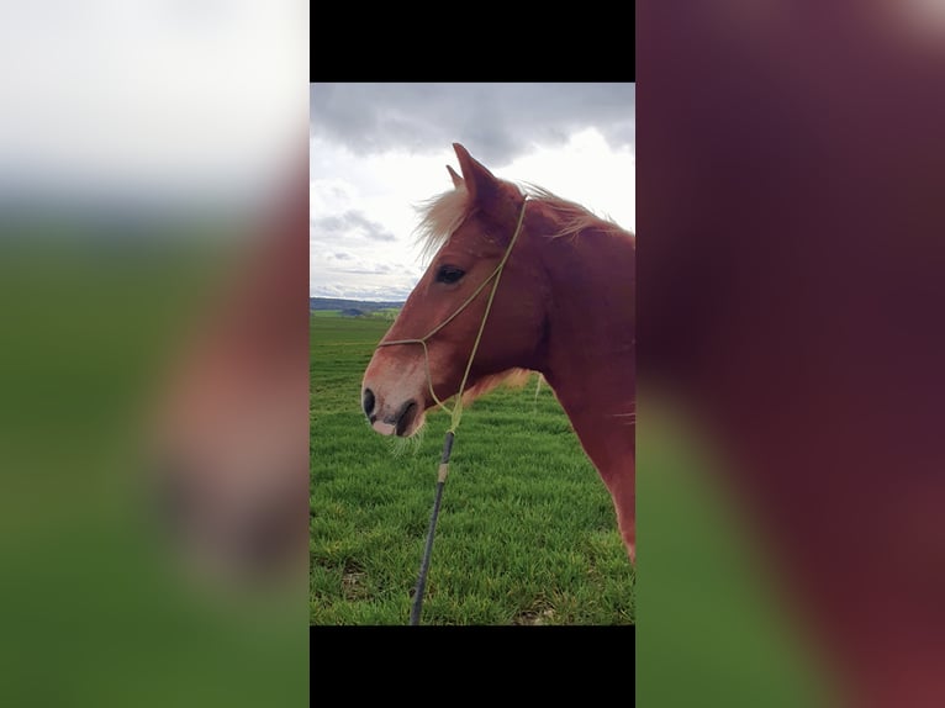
> Camera-to-yellow rope seen at (479,336) range? In meters, please. Just the number.
1.36
